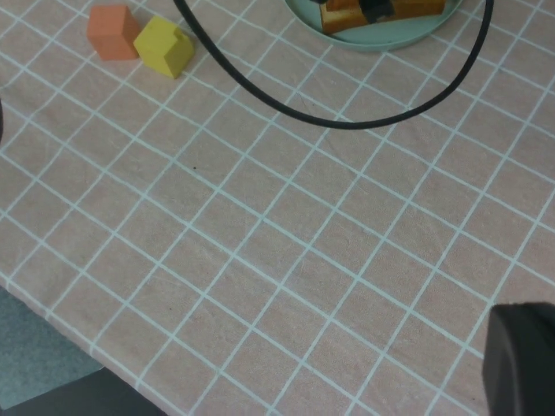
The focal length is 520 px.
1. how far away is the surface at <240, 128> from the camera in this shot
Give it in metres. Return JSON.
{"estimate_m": 0.486}
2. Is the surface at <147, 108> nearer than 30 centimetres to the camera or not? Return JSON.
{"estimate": false}
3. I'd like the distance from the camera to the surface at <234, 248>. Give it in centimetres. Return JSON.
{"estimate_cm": 44.3}
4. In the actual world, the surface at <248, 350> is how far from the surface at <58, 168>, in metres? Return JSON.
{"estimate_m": 0.243}
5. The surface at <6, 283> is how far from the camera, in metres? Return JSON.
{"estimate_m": 0.459}
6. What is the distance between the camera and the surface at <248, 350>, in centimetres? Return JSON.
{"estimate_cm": 41.0}
